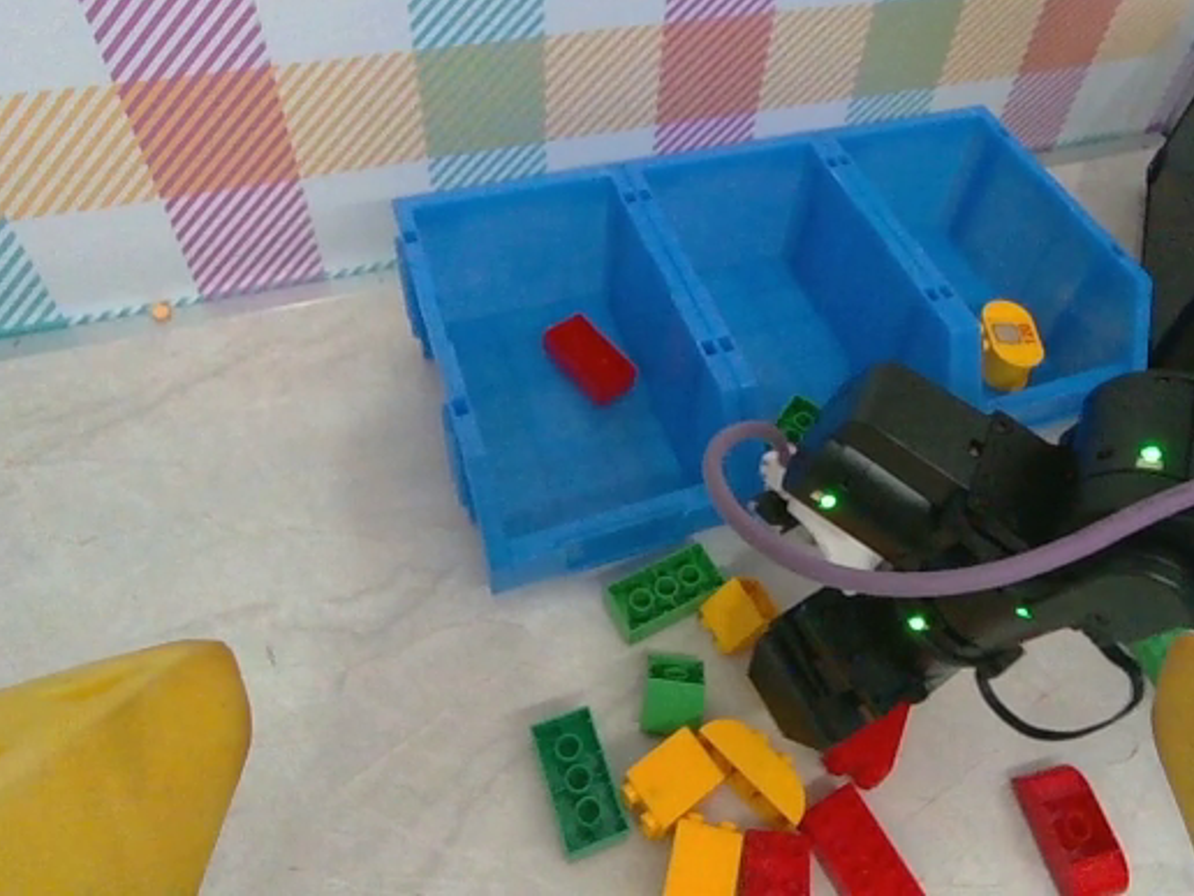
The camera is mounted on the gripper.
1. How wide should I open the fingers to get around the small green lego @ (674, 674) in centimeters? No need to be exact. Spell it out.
Three centimetres
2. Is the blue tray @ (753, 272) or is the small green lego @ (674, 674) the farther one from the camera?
The blue tray
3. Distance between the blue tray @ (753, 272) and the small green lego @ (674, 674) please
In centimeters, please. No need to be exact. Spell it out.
Thirty-three centimetres
